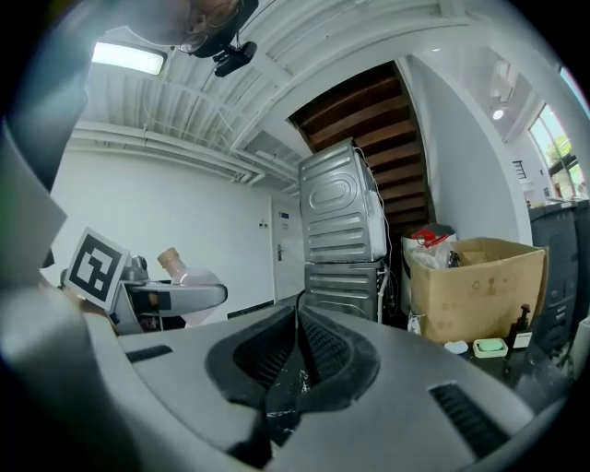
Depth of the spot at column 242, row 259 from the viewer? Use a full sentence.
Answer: In camera coordinates, the spot at column 242, row 259 has a depth of 2.140 m.
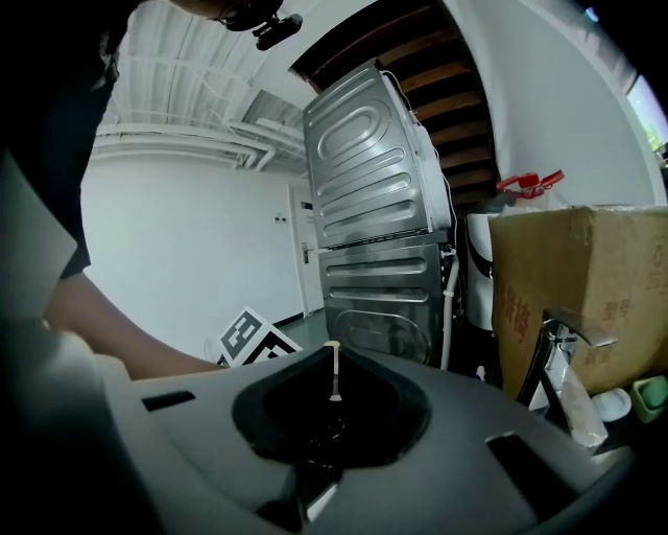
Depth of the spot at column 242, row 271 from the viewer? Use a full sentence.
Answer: In camera coordinates, the spot at column 242, row 271 has a depth of 1.735 m.
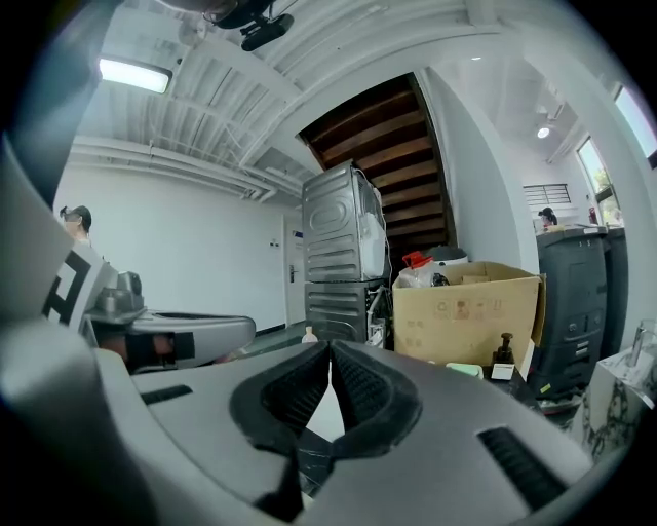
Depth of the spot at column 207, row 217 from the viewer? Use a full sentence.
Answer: In camera coordinates, the spot at column 207, row 217 has a depth of 1.773 m.
